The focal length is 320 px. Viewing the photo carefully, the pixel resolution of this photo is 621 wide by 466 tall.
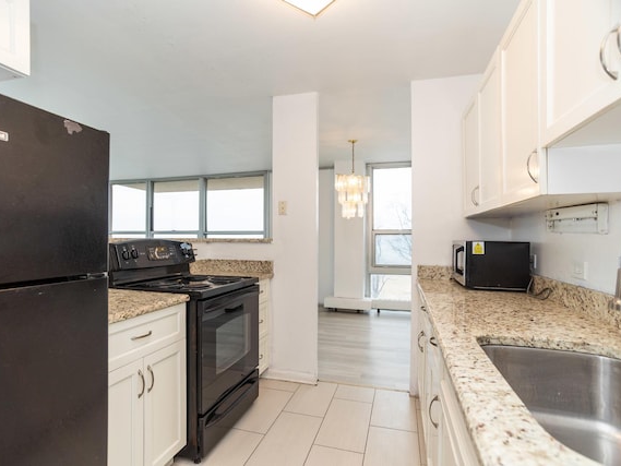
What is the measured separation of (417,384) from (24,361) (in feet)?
7.58

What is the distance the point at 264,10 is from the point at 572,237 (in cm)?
190

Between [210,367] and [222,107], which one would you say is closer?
[210,367]

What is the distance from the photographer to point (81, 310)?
0.98m

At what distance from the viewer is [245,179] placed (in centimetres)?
604

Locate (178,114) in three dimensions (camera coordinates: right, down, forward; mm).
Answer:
(-1331, -1196, 3191)

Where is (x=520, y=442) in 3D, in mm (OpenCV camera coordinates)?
(325, 326, 507)

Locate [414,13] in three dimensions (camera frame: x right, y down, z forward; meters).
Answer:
(0.56, -1.18, 1.74)

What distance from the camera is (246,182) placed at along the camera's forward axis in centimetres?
604

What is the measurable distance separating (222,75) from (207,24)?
23.6 inches

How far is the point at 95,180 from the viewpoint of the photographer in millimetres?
1023

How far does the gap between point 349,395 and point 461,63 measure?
250 centimetres

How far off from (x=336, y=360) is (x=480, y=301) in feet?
5.88

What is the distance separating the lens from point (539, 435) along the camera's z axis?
524 millimetres

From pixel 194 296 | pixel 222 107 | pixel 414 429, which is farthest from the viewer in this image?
pixel 222 107

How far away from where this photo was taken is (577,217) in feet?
4.68

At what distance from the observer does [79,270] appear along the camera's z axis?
0.97 metres

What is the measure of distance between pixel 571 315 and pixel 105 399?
180cm

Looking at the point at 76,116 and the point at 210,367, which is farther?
the point at 76,116

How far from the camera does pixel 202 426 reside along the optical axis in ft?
5.41

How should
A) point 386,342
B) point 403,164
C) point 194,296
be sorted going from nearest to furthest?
point 194,296 → point 386,342 → point 403,164

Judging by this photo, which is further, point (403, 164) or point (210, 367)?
point (403, 164)

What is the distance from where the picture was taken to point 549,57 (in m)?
1.00
